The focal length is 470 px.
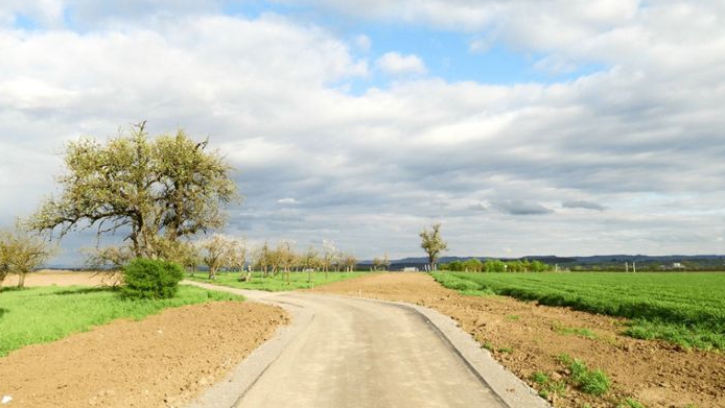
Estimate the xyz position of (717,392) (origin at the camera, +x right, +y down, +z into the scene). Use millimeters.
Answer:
(8063, 4301, 10645)

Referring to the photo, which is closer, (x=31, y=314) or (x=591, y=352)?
(x=591, y=352)

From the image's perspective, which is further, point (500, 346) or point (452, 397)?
point (500, 346)

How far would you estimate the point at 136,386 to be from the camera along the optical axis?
12.2 meters

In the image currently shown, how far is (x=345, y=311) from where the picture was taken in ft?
87.0

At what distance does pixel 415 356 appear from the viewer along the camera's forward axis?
1445 cm

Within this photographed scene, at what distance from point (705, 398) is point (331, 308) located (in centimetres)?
2062

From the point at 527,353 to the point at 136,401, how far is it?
1095cm

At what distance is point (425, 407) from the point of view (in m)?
9.81

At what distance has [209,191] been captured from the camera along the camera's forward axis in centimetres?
3794

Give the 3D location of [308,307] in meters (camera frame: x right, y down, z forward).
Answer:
(-3.41, 6.55, 29.63)

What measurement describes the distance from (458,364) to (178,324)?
15.4 meters

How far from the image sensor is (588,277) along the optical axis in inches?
2403

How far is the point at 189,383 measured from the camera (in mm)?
11934

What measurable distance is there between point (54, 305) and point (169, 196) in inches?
419

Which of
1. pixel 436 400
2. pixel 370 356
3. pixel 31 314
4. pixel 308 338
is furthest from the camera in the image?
pixel 31 314

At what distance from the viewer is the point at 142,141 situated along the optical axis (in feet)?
115

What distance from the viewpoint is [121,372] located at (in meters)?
14.0

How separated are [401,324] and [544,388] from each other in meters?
10.2

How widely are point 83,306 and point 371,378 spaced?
23.7m

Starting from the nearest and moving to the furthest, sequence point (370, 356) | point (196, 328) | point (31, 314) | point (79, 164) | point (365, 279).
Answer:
point (370, 356)
point (196, 328)
point (31, 314)
point (79, 164)
point (365, 279)

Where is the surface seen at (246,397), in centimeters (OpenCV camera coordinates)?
(-266, 442, 1070)

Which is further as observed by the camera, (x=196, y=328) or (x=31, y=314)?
(x=31, y=314)
